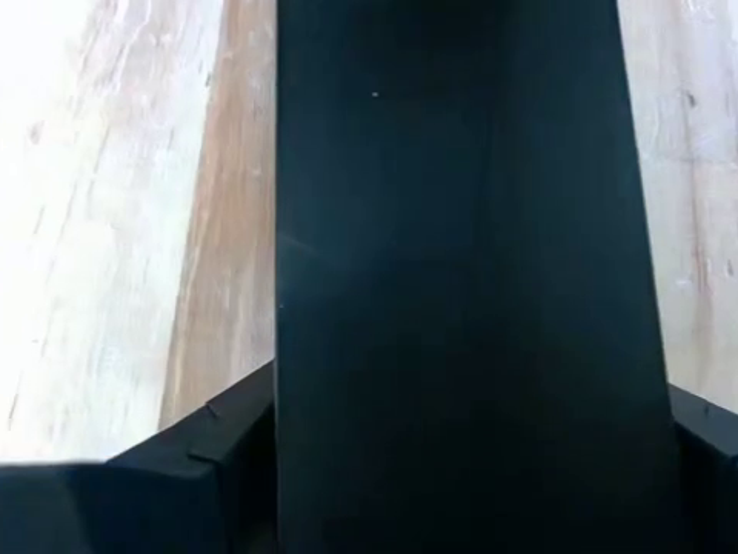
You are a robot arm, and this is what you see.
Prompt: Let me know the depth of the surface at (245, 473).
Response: 2.6 inches.

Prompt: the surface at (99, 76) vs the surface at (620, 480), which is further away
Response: The surface at (99, 76).

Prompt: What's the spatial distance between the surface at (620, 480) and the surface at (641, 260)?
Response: 1.1 inches.

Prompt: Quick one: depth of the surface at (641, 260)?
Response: 2.4 inches.

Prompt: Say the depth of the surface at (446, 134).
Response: 2.6 inches.

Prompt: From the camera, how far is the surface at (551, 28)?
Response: 2.7 inches.

